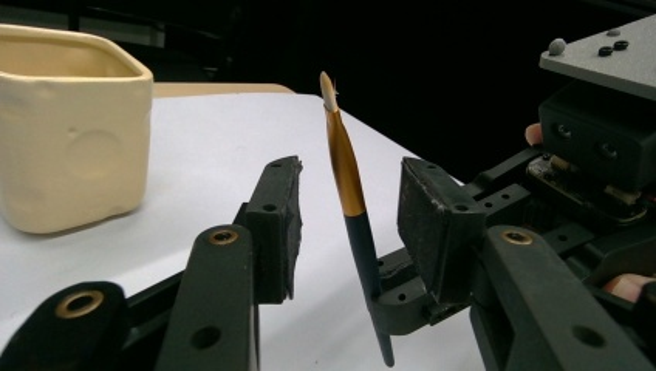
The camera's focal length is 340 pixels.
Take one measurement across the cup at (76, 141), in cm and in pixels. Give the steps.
True span ≈ 13.2 cm
Edge pixels: (76, 33), (76, 226)
Apparent span = 226 - 33 = 193 px
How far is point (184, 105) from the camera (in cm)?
44.0
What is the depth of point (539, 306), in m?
0.06
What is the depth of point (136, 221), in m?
0.25
